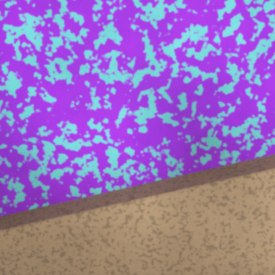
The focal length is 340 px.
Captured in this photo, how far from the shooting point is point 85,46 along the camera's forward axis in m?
0.205

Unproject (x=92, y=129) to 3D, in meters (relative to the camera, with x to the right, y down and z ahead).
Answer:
(-0.027, -0.005, 0.214)

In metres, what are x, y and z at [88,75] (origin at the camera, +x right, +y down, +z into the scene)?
(-0.029, -0.037, 0.208)

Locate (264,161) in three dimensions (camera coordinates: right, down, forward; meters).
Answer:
(0.077, 0.014, 0.201)

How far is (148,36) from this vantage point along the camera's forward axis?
0.202m

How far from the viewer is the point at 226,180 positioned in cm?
18.7

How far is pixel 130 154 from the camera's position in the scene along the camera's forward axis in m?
0.216

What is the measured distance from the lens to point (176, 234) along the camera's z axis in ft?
0.638

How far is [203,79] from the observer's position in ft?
0.670

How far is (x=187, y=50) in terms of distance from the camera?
20.2 centimetres

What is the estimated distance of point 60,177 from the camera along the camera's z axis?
0.222m

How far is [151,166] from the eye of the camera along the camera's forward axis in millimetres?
216
